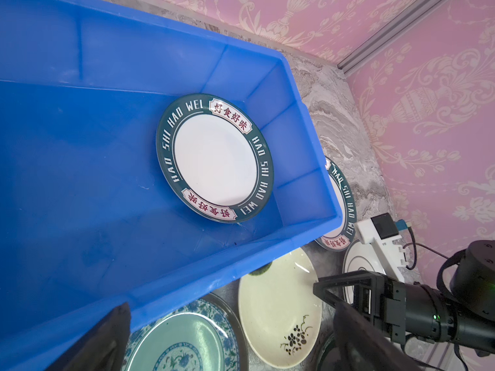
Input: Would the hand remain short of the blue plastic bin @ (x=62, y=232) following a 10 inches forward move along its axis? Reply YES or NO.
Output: NO
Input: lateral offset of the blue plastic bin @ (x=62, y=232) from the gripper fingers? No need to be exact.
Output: Taken left-right from the claw, the blue plastic bin @ (x=62, y=232) is located 6 inches to the left.
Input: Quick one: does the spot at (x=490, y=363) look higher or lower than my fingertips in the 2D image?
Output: In the 2D image, the spot at (x=490, y=363) appears lower than the fingertips.
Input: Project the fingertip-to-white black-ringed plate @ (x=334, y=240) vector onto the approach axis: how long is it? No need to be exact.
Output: Looking down the gripper's axis, the fingertips are behind the white black-ringed plate @ (x=334, y=240) by 10 inches.
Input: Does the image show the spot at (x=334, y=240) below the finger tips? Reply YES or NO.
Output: NO.
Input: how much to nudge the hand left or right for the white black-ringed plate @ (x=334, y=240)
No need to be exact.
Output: The side offset from the fingertips to the white black-ringed plate @ (x=334, y=240) works out to 8 inches to the right.
